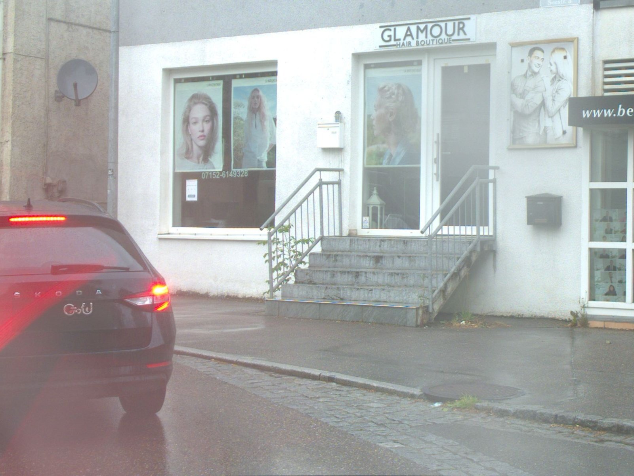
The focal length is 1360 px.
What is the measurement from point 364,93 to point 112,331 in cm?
996

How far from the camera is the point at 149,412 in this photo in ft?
29.5

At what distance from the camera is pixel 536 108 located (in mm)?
16063

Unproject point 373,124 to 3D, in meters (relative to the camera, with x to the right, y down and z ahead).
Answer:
(0.73, -1.47, 17.71)

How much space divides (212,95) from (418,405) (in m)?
10.1

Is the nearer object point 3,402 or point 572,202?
point 3,402

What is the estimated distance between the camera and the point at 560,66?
626 inches

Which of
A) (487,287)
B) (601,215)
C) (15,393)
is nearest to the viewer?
(15,393)

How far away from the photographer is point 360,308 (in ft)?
50.9

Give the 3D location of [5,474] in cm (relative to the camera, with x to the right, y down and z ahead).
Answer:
(-183, 138, 800)

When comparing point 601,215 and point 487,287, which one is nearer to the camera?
point 601,215

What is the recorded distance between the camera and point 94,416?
26.9 ft

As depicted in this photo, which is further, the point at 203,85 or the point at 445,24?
the point at 203,85

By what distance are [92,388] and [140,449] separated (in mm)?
463

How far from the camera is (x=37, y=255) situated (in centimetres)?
820

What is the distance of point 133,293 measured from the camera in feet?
27.2

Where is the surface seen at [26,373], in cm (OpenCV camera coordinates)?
(-173, 80, 811)

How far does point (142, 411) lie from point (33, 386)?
67 centimetres

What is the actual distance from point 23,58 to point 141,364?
47.5ft

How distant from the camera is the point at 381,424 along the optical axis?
9380 millimetres

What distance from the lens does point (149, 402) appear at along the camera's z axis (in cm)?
820

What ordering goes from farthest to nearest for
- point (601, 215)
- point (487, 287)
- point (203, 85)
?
point (203, 85), point (487, 287), point (601, 215)

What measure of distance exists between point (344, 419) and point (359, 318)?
6075 mm
